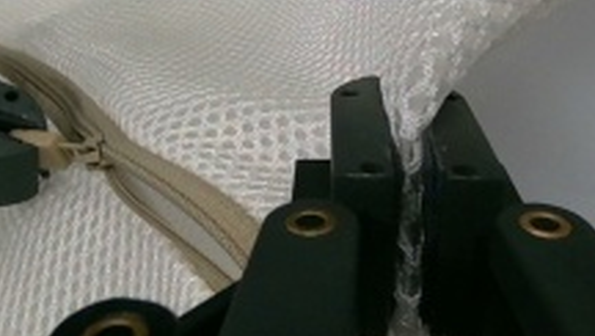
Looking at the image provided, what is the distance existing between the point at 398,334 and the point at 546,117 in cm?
12.1

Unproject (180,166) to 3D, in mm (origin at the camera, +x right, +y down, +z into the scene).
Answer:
(-27, -1, 142)

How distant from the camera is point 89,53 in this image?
212mm

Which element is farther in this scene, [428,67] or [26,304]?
[26,304]

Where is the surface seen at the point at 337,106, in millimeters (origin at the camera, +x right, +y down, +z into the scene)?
(7, -11, 102)

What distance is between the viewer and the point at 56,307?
0.463 ft

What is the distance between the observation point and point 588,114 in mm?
179

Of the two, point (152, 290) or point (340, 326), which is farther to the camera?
point (152, 290)

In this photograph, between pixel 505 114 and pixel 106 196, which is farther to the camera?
pixel 505 114

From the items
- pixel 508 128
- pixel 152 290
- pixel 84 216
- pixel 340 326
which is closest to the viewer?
pixel 340 326

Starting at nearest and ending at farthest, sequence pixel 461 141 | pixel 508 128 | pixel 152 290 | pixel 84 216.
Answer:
pixel 461 141, pixel 152 290, pixel 84 216, pixel 508 128

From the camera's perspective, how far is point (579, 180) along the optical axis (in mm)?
170

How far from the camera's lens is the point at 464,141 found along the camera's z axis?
0.291ft

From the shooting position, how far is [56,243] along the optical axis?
0.498 ft

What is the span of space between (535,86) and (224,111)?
104mm

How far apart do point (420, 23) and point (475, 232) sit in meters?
0.067

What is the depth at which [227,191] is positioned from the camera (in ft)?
0.412

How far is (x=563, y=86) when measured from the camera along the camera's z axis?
0.186 metres

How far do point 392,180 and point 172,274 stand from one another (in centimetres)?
6.3

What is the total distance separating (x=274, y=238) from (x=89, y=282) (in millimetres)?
82

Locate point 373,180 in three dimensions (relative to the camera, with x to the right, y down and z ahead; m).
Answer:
(0.010, 0.002, 0.081)

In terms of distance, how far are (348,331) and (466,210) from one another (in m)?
0.030

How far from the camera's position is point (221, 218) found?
12.1cm
